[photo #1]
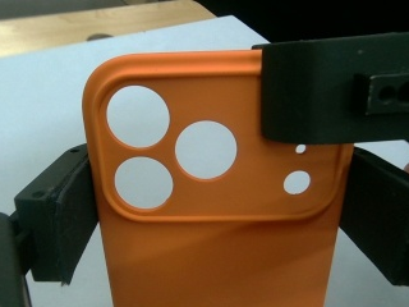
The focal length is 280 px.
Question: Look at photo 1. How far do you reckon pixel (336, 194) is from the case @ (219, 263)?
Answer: 3.8 cm

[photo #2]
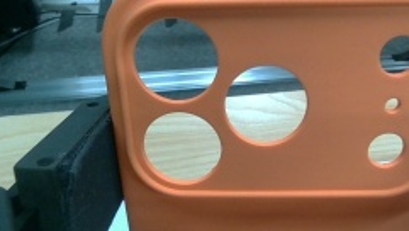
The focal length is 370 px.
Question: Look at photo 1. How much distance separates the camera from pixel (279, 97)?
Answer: 6.6 cm

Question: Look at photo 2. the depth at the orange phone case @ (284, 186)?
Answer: 7.8 cm

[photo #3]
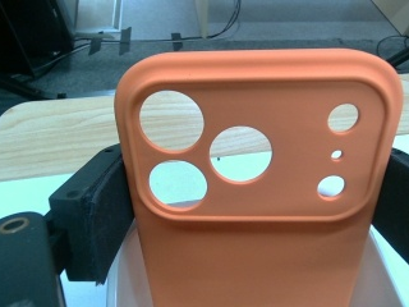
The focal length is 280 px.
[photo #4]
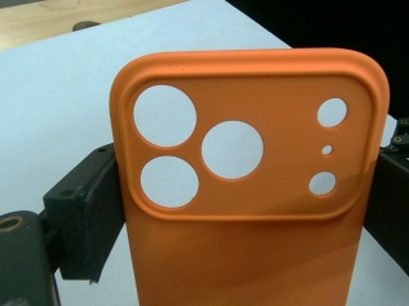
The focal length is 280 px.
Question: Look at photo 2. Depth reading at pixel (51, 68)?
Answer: 129.8 cm

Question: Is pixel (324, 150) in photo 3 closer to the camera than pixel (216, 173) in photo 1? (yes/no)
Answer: yes

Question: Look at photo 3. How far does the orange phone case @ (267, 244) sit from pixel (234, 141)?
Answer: 19.1 cm

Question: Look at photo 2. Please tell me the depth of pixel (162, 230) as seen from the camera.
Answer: 8.5 cm

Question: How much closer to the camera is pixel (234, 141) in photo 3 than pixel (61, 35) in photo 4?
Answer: 6.1 cm

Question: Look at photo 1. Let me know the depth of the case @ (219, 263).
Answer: 8.4 cm

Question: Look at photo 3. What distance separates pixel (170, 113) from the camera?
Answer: 28.6 cm

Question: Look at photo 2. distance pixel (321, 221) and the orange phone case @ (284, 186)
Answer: 1.2 cm

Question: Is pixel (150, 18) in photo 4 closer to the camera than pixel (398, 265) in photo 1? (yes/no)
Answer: no

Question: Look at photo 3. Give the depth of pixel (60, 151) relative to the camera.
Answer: 25.6 cm

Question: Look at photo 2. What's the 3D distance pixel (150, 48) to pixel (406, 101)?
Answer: 136.6 cm

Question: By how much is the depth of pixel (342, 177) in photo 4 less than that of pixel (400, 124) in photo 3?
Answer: 21.6 cm

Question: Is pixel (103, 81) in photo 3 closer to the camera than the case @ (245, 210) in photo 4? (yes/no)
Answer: no

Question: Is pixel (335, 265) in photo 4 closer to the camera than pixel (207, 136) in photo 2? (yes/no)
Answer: yes

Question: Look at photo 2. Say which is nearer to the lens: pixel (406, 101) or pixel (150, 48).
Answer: pixel (406, 101)

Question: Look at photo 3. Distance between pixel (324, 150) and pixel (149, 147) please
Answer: 4.5 cm

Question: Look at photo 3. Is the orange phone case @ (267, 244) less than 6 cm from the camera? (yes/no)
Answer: no

